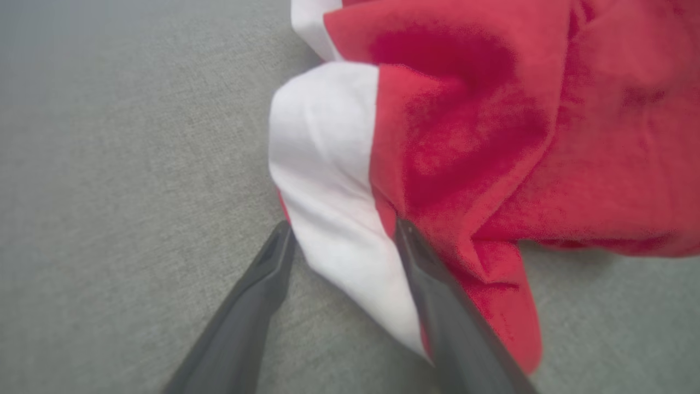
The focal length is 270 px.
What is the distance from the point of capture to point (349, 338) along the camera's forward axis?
0.082 m

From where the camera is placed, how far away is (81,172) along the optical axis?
95mm

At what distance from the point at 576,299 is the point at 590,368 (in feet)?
0.081

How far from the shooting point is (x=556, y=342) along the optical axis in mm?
95

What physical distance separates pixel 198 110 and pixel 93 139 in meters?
0.041

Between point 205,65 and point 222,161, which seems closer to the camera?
point 222,161

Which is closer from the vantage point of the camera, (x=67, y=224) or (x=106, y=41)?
(x=67, y=224)

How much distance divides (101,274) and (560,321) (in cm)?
15.7

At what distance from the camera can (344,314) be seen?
85 mm

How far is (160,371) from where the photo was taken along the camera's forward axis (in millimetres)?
70

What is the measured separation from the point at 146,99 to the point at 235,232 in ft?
0.269

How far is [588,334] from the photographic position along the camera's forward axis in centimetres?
9.8

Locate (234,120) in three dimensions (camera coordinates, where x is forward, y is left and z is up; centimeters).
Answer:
(11.7, 5.0, 3.9)

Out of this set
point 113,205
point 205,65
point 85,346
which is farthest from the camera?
point 205,65

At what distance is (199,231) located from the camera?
0.090m

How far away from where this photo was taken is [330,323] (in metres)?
0.083

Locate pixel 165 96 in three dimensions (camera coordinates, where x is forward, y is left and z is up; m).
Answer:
(0.120, 0.084, 0.052)

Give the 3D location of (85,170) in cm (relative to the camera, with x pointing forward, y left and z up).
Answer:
(9.5, 9.7, 1.4)

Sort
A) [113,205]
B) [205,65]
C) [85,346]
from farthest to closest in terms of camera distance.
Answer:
[205,65], [113,205], [85,346]

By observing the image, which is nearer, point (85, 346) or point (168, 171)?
point (85, 346)

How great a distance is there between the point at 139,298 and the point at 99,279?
1.4 cm

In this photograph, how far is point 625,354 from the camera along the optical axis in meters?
0.097
